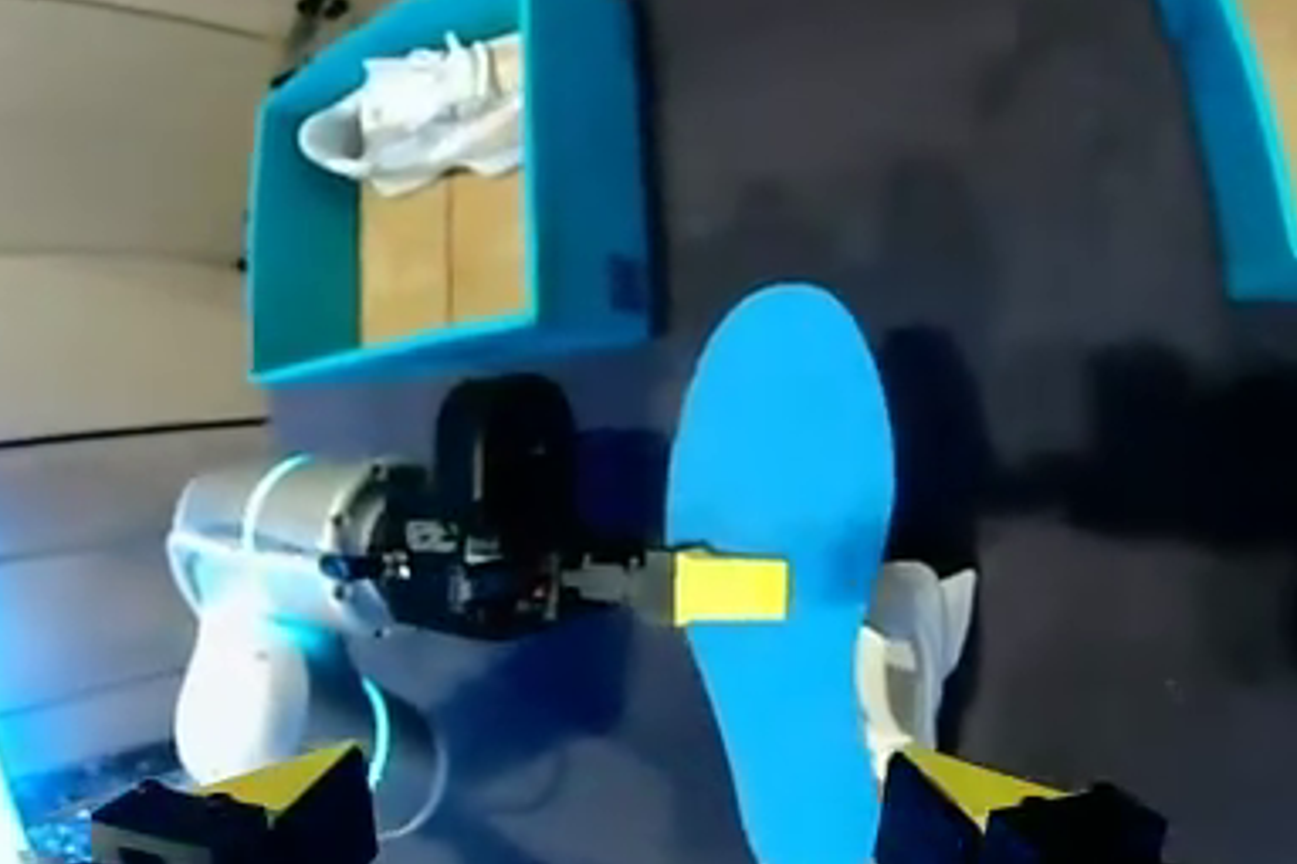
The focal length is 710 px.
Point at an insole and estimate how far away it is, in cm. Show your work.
Location: (783, 482)
Endpoints: (674, 613), (867, 606)
Span in the image = √((867 - 674)² + (613 - 606)²) = 193 px
Real span ≈ 7.0 cm
Distance from the camera = focal length × real span / span in the image = 710 × 7.0 / 193 = 25.8 cm
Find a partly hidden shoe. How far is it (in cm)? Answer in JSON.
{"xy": [919, 648], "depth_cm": 36.0}
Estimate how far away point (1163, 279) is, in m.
0.330
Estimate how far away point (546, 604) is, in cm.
28.0
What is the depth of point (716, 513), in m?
0.270
